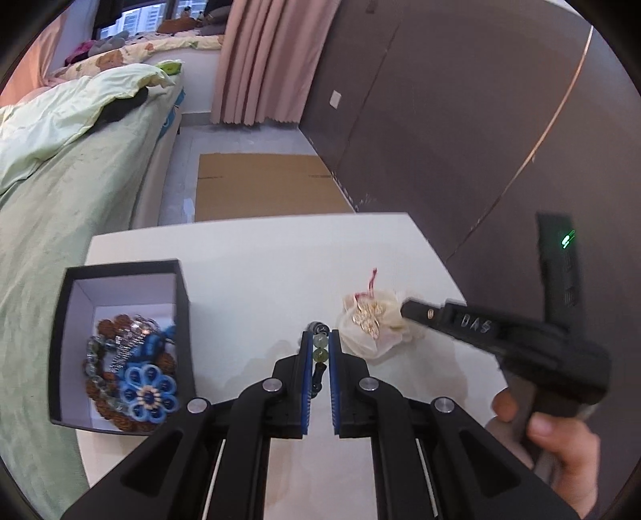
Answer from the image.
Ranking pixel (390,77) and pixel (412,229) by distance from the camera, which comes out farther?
pixel (390,77)

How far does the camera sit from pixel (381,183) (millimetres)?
923

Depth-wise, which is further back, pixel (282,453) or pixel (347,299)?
pixel (347,299)

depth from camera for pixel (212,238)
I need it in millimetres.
244

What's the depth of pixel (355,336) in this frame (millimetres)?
219

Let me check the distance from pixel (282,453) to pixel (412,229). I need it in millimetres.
332

